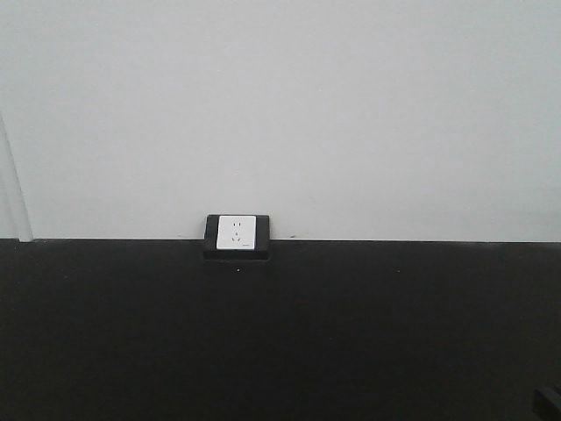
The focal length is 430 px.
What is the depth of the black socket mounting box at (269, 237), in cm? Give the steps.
Actual size ~ 10.8 cm
Opposite edges: (268, 215), (270, 259)
Size in the image = sqrt((270 - 268)**2 + (259 - 215)**2) = 44 px
Depth = focal length * actual size / size in the image = 430 * 10.8 / 44 = 105.5 cm
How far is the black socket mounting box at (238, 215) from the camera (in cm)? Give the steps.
Actual size ~ 14.5 cm
Opposite edges: (207, 215), (268, 215)
Size in the image = 268 - 207 = 61 px
Depth = focal length * actual size / size in the image = 430 * 14.5 / 61 = 102.2 cm
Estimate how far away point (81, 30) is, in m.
0.854
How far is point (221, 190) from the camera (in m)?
0.999
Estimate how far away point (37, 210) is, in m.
1.021
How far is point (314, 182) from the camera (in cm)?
98.9
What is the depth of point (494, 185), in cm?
99.5
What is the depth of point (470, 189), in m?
1.005
